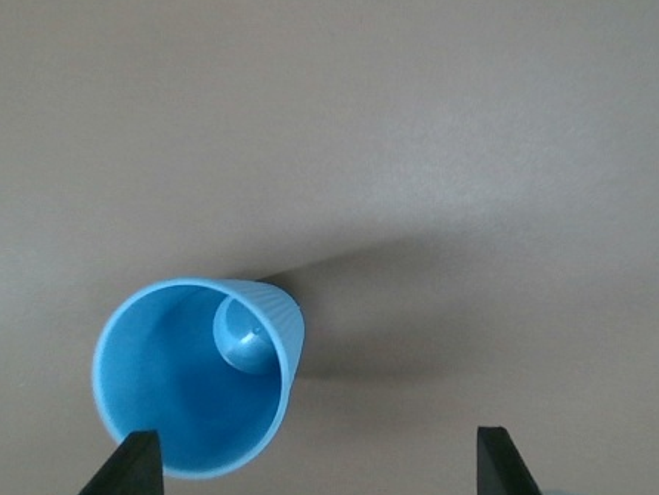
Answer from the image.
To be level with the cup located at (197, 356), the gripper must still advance 15.7 centimeters.
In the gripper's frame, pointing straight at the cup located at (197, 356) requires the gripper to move down.
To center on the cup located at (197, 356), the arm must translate left.
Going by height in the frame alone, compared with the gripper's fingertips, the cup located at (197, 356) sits higher.
